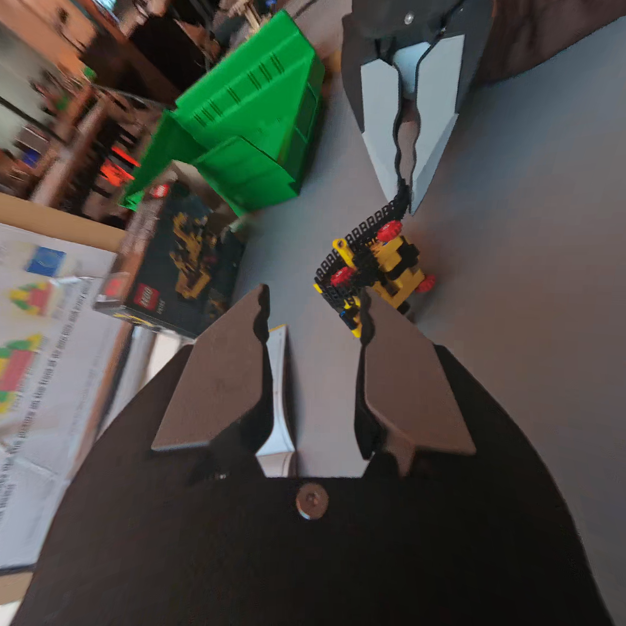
<question>What's the depth of the point at column 14, row 547 in this frame?
(A) 0.21 m
(B) 0.71 m
(C) 0.39 m</question>
<answer>A</answer>
<question>Range to the point at column 487, row 364?
(A) 0.11 m
(B) 0.17 m</question>
<answer>B</answer>
<question>Work out how far the point at column 97, row 145 is from the camera's viewpoint.
(A) 2.75 m
(B) 1.60 m</question>
<answer>B</answer>
<question>How far is the point at column 616, row 224 from where the picture was taken?
(A) 0.34 m
(B) 0.16 m</question>
<answer>B</answer>
<question>At what distance from the camera does the point at column 403, row 334 appear?
(A) 0.10 m
(B) 0.19 m</question>
<answer>A</answer>
<question>Now determine: the point at column 282, row 468 or the point at column 31, row 150, which is farther from the camera?
(A) the point at column 31, row 150
(B) the point at column 282, row 468</question>
<answer>A</answer>
